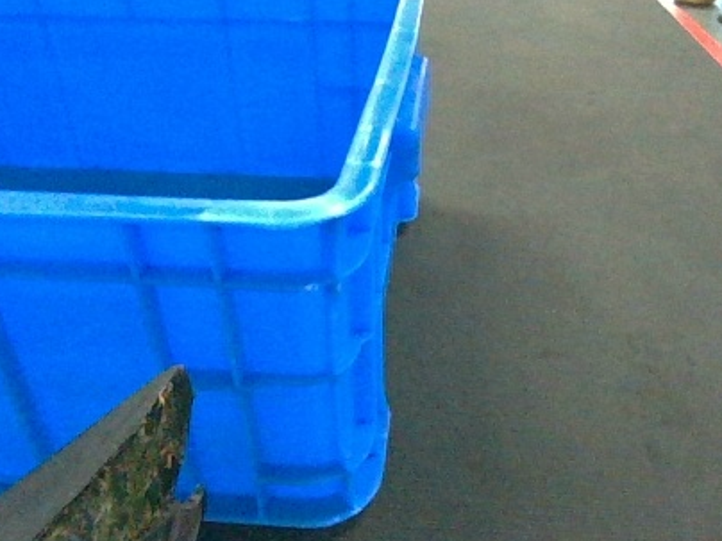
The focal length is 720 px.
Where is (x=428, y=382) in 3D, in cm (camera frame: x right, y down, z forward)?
(3.8, 6.2, 40.2)

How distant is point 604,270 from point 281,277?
0.309 m

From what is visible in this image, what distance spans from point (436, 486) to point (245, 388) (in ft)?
0.381

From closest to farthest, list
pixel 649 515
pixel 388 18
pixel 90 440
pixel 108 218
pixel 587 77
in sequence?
pixel 90 440, pixel 108 218, pixel 649 515, pixel 388 18, pixel 587 77

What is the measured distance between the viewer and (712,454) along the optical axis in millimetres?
349

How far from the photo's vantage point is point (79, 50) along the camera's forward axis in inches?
21.43

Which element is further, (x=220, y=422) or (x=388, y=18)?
(x=388, y=18)

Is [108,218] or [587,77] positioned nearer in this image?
[108,218]

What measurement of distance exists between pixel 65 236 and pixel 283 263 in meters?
0.073

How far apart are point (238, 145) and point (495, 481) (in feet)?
1.118

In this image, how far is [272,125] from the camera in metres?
0.556

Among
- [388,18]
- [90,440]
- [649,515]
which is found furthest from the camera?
[388,18]

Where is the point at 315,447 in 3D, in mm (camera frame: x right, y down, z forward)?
(-18, 72, 303)

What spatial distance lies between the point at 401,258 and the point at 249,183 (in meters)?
0.150

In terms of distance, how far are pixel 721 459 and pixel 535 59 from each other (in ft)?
2.168

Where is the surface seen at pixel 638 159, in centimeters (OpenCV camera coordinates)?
(25.7, -10.2, 64.3)

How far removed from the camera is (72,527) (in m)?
0.076

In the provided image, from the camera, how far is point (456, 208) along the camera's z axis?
1.862ft

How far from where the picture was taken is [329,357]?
27.3cm

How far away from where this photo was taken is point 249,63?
53.0cm

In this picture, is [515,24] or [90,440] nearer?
[90,440]

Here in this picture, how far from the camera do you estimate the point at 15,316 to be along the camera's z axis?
0.272 metres

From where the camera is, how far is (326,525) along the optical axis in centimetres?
33.1
